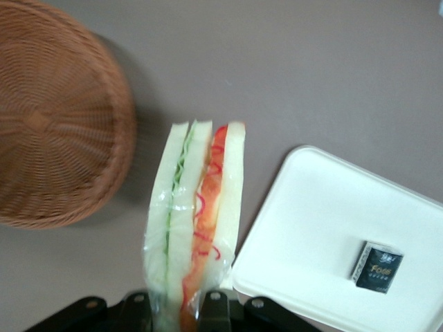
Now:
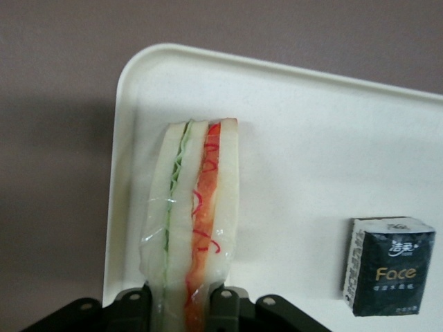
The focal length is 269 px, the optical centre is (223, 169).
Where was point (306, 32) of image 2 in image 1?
[369, 153]
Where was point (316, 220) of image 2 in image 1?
[349, 237]
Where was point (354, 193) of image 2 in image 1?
[370, 228]
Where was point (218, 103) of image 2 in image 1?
[321, 173]
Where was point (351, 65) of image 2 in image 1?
[384, 171]
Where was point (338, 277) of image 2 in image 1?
[351, 268]
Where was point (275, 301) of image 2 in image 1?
on the gripper
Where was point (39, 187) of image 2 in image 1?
hidden
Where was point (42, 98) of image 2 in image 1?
[247, 152]
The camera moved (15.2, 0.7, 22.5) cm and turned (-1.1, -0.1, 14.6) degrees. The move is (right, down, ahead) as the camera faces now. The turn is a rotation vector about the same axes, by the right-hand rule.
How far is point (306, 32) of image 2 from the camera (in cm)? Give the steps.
In image 1: (369, 153)
Lens distortion: small
With the camera's turn undone = (369, 153) rotated by (1.1, 0.1, -14.6) degrees = (361, 111)
Shift in y = 111 − 32 = 79 px
Pixels from centre = 111 − 169 = -58 px
Depth = (focal length × move down − pixels from centre × move ahead) / shift = (269 × 0.7 − (-58) × 22.5) / 79 = (188.3 − (-1305)) / 79 = 1493.3 / 79 = 18.9 cm
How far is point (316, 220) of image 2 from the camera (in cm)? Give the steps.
In image 1: (349, 237)
Lens distortion: small
With the camera's turn undone = (349, 237) rotated by (1.1, 0.1, -14.6) degrees = (362, 198)
Shift in x = 362 − 316 = 46 px
Pixels from centre = 362 − 223 = 139 px
Depth = (focal length × move right − pixels from centre × move ahead) / shift = (269 × 15.2 − 139 × 22.5) / 46 = (4088.8 − 3127.5) / 46 = 961.3 / 46 = 20.9 cm
